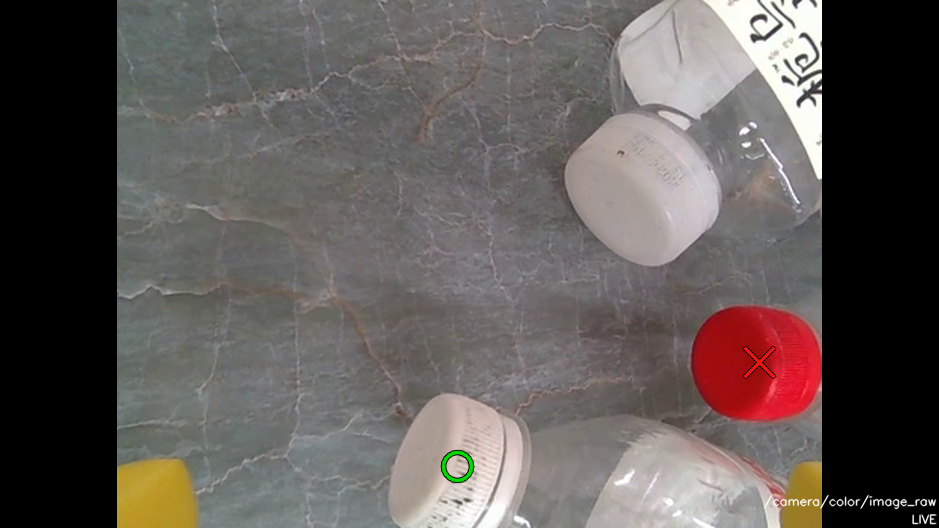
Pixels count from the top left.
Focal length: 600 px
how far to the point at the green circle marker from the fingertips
approximately 2.9 cm
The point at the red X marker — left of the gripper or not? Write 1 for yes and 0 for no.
0
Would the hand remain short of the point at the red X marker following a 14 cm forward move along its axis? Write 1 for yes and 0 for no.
0
